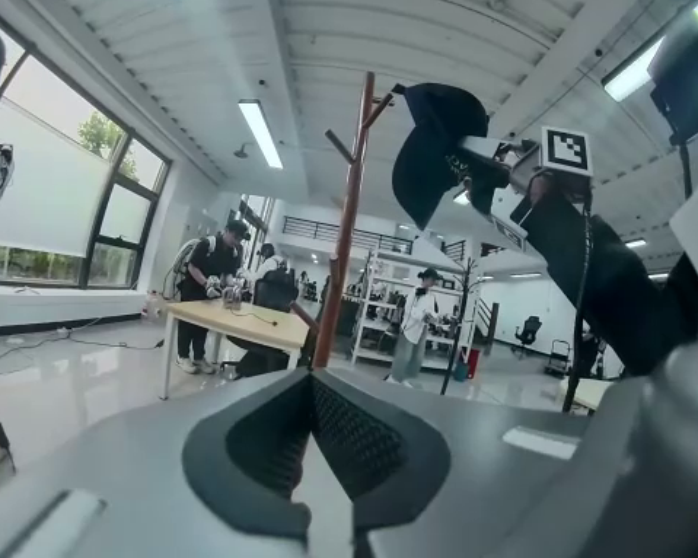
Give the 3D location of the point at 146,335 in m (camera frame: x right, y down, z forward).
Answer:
(-2.468, 0.770, 2.001)

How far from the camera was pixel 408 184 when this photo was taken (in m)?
0.325

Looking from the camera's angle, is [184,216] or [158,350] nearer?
[158,350]

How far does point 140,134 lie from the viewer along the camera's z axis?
176.3cm

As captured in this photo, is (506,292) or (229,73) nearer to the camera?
(229,73)

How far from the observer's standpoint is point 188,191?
9.437 ft

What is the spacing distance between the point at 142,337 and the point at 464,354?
16.004 ft

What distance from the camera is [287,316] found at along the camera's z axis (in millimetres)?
1971

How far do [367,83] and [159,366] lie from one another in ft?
8.429

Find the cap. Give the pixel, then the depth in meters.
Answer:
(434, 155), 0.301 meters

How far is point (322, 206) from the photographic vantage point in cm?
403.0

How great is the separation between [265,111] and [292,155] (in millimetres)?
759

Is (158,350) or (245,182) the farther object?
(245,182)

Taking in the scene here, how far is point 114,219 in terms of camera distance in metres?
1.835

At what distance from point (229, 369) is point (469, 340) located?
12.419 feet

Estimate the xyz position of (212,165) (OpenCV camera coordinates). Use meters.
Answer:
(-2.407, -2.058, 3.148)

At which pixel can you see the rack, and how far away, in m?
[350, 213], 0.463 m

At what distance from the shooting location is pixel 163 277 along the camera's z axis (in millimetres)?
2496

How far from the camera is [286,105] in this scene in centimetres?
163.4
